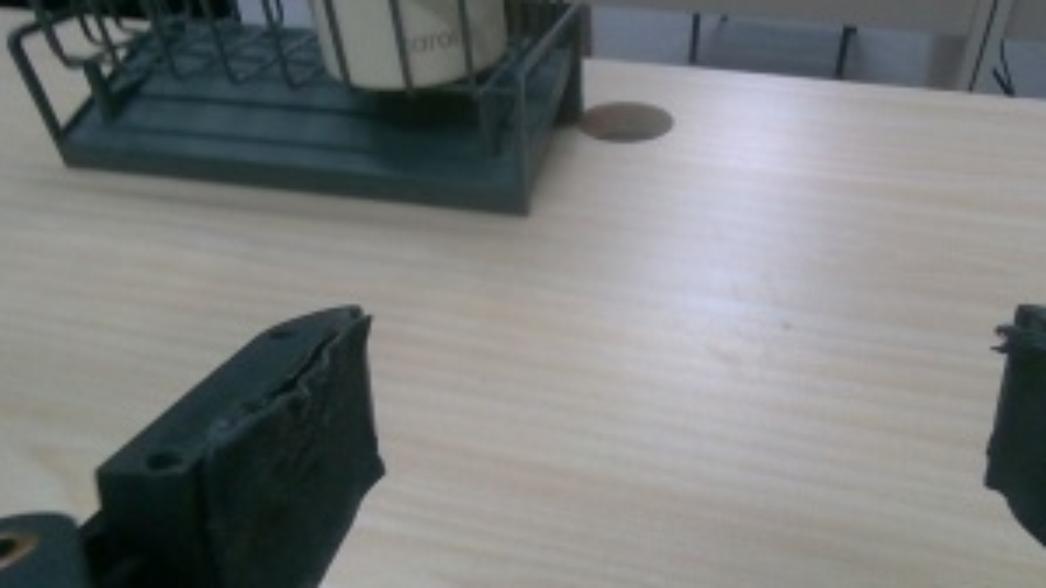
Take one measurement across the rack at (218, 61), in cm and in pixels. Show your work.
True size ≈ 24.7 cm
Edges: (8, 38), (577, 59)
Size in the image = √((577 − 8)² + (59 − 38)²) = 569 px
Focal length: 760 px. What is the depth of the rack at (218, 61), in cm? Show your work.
Distance = focal length × true size / size in the image = 760 × 24.7 / 569 = 33.0 cm
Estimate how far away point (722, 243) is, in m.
0.306
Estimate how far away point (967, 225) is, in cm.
32.0
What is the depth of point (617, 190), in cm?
34.0
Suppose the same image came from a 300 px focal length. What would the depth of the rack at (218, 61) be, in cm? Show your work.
Distance = focal length × true size / size in the image = 300 × 24.7 / 569 = 13.0 cm
